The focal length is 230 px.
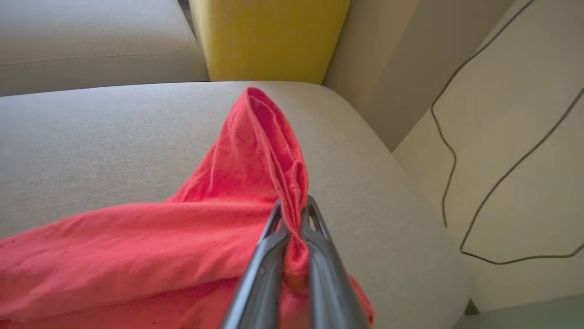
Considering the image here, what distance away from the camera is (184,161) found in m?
0.289

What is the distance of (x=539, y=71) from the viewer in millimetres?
427

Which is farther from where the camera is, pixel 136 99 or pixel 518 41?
pixel 518 41

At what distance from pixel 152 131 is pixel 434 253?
41.0 centimetres

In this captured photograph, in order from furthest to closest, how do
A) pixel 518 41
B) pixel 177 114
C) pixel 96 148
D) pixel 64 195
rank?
pixel 518 41 > pixel 177 114 > pixel 96 148 > pixel 64 195

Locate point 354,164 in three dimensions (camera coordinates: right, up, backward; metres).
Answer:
(0.095, 0.029, -0.348)

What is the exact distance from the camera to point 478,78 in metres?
0.518

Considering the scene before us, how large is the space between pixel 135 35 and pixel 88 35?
0.319ft

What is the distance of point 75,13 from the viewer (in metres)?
0.526

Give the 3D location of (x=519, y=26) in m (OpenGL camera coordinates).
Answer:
(0.468, 0.322, -0.432)

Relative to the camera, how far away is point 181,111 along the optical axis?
0.348 m

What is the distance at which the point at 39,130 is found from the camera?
285 millimetres

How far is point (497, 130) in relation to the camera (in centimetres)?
50.9

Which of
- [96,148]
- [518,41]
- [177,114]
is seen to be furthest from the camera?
[518,41]

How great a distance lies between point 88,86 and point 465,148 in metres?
0.889

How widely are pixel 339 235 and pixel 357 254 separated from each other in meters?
0.030

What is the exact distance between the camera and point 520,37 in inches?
17.17

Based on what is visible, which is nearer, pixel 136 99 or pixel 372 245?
pixel 372 245

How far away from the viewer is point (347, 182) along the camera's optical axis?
1.060 ft

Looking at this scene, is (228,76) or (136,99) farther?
(228,76)

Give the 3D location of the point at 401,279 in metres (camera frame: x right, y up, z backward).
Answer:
(0.126, -0.111, -0.259)

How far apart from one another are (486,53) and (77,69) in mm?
889

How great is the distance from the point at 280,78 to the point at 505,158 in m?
0.565
